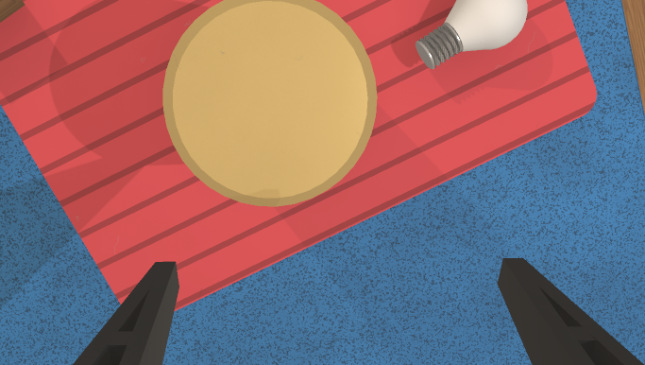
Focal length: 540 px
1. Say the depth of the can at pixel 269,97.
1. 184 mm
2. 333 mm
1. 184 mm
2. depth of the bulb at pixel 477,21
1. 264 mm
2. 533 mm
1. 264 mm
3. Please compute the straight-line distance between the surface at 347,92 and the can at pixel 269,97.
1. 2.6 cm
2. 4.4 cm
1. 2.6 cm
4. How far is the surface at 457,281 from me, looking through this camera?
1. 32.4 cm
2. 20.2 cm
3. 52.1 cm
1. 32.4 cm
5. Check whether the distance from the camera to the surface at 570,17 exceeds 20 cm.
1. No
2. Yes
2. Yes
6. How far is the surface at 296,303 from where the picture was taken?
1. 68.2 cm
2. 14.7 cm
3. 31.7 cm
3. 31.7 cm
